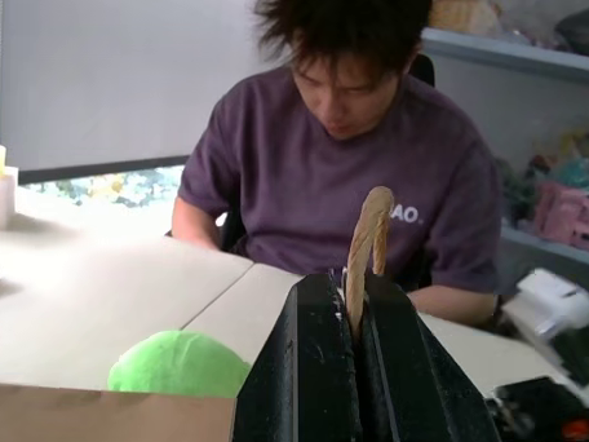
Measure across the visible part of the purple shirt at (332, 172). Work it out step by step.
Real span: about 54.4 cm
Opposite edges: (191, 158), (499, 189)
Span in the image = sqrt((499 - 191)^2 + (189 - 158)^2) = 310 px
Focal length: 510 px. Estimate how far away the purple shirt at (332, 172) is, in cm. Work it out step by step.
Depth = focal length * real span / span in the image = 510 * 54.4 / 310 = 89.5 cm
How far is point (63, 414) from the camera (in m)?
0.243
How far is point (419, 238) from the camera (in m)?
0.823
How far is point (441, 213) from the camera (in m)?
0.811
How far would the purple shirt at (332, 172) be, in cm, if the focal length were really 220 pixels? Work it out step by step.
Depth = focal length * real span / span in the image = 220 * 54.4 / 310 = 38.6 cm
